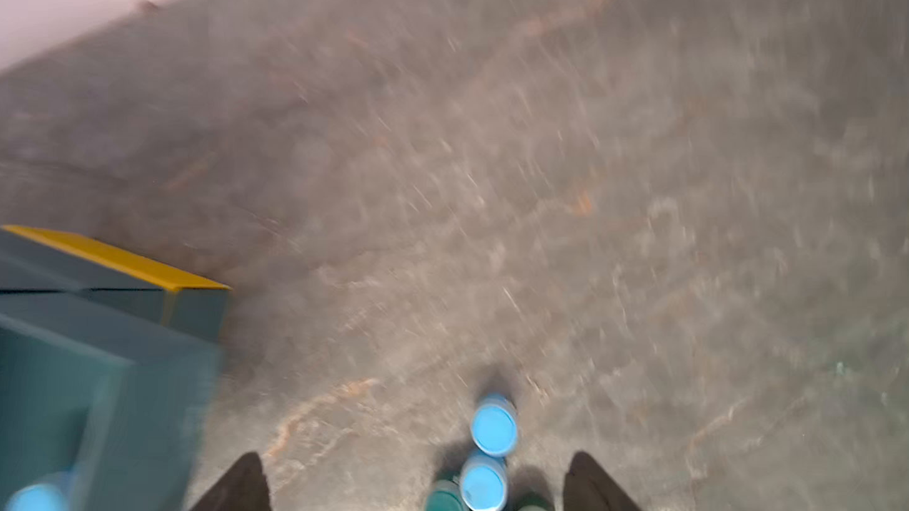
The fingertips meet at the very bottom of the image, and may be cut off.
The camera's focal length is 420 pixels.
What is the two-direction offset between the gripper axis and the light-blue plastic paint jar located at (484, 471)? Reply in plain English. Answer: You'd move 2.1 inches to the right and 7.4 inches down.
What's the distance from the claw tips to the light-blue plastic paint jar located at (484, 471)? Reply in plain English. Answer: About 9.6 inches straight-line.
